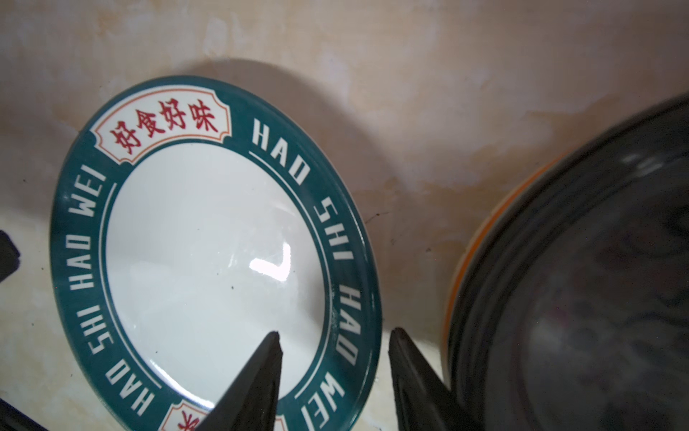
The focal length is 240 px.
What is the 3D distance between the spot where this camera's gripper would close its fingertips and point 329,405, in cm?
3.6

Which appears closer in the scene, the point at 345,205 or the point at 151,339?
the point at 345,205

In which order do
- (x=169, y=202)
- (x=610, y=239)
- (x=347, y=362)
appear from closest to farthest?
(x=610, y=239), (x=347, y=362), (x=169, y=202)

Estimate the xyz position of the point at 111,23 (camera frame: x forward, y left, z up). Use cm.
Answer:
(13.5, 12.7, 9.6)

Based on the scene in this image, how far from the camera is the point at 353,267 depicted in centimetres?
9.7

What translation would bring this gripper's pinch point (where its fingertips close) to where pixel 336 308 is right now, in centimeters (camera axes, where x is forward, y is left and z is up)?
(1.3, -0.1, 0.8)

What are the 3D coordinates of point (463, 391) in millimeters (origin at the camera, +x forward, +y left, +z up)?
(80, -42, -57)

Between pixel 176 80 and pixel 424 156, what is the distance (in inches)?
4.37

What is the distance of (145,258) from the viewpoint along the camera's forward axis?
0.137 metres

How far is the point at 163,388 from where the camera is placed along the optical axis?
0.463 ft

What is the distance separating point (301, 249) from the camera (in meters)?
0.114

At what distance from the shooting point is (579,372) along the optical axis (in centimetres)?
7.9

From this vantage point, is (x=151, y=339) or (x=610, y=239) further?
(x=151, y=339)

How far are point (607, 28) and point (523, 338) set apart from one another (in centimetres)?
10.5

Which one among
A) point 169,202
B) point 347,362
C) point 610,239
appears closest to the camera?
point 610,239

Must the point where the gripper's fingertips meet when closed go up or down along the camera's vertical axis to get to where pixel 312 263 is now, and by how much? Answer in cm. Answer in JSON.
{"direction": "up", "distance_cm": 2.6}

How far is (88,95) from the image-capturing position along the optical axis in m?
0.145

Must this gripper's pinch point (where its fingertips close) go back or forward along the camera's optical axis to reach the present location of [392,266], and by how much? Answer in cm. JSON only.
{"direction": "forward", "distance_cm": 1.9}

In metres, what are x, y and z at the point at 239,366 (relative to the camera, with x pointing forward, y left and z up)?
(0.132, 0.053, -0.081)

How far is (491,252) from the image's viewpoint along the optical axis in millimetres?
73

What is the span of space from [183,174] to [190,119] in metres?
0.027

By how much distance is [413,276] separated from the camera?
0.366 feet

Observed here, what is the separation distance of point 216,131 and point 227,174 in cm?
1.9

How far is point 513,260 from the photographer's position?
0.070m

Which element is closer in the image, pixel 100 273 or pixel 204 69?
pixel 204 69

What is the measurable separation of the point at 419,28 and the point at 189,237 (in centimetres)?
14.1

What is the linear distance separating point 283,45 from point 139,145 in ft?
0.282
